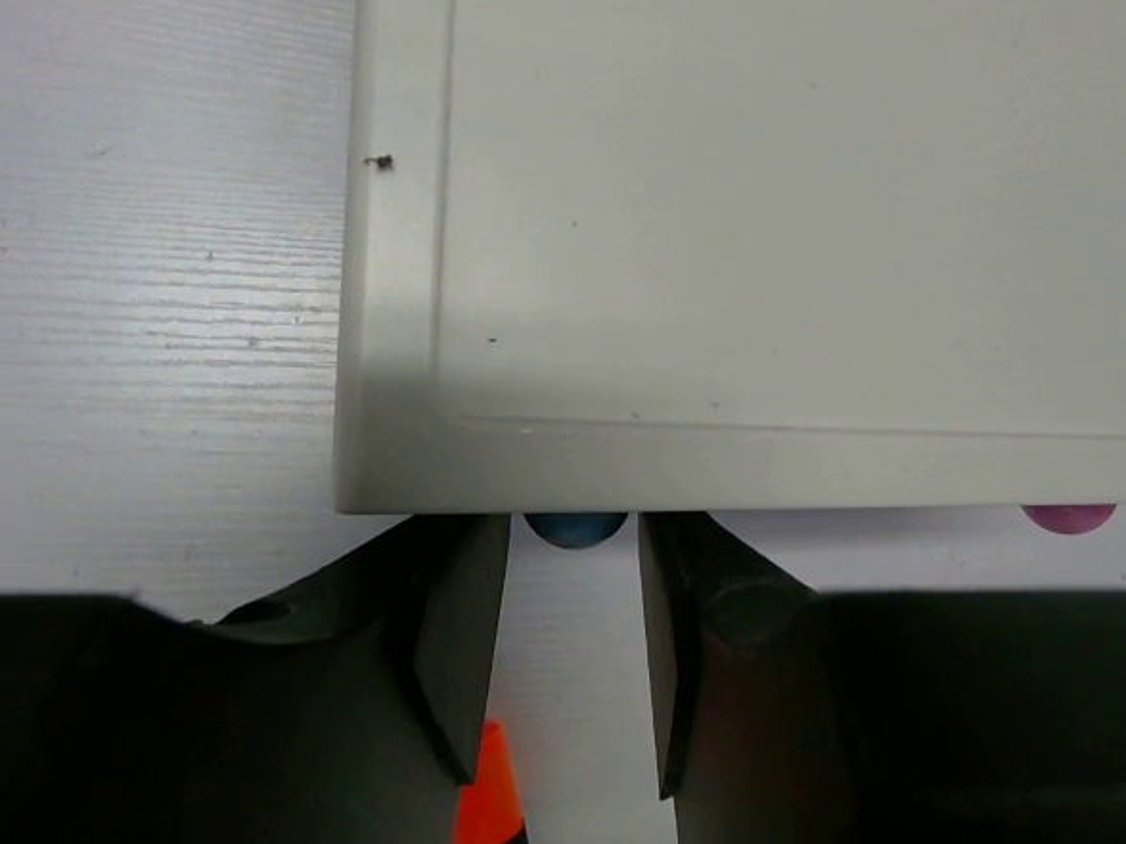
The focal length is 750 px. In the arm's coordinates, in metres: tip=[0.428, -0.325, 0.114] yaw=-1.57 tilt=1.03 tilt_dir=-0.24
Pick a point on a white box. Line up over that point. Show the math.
White box: pixel (766, 213)
Going straight down, the gripper lands at: (571, 476)
Offset right in the picture ≈ 0.002 m
Offset up in the picture ≈ 0.033 m
Picture right, in the arm's axes = (cos(yaw), sin(yaw)) = (cos(-1.57), sin(-1.57)) = (0.001, -1.000)
Picture up, in the arm's axes = (-sin(yaw), cos(yaw)) = (1.000, 0.001)
Move = offset right × picture right + offset up × picture up = 0.002 × (0.001, -1.000) + 0.033 × (1.000, 0.001) = (0.033, -0.002) m
New position = tip + move = (0.428, -0.325) + (0.033, -0.002) = (0.461, -0.327) m
Distance to move = √(0.033² + (-0.002)²) = 0.033 m
Already lined up (within 0.02 m)? 0.033 ≥ 0.02, so no
